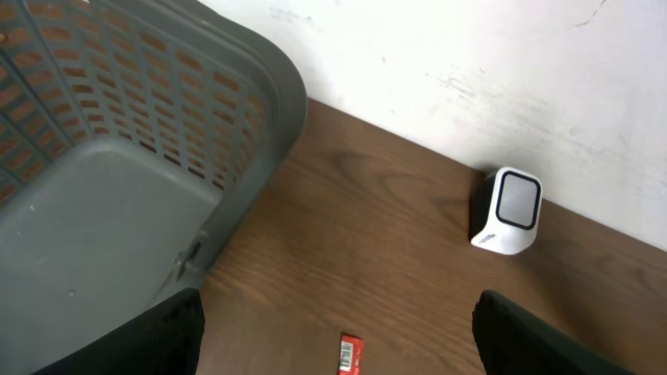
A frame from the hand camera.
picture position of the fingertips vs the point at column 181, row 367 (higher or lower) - Higher.
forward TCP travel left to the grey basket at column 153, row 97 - 12.1 inches.
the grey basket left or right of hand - Left.
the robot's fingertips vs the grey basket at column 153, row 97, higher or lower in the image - Lower.
